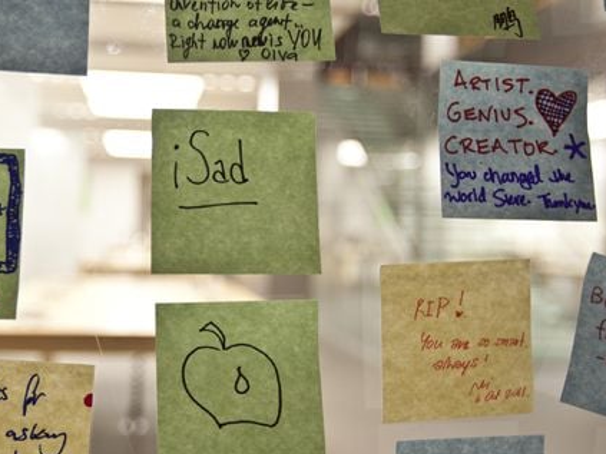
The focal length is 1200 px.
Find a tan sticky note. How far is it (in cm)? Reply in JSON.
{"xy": [456, 340], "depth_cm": 56.2}
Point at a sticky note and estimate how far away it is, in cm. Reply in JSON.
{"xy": [2, 427], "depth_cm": 52.5}
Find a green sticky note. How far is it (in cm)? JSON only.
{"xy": [238, 387], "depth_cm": 54.1}
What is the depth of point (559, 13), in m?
0.58
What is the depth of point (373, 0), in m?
0.56
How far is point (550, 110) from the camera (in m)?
0.57
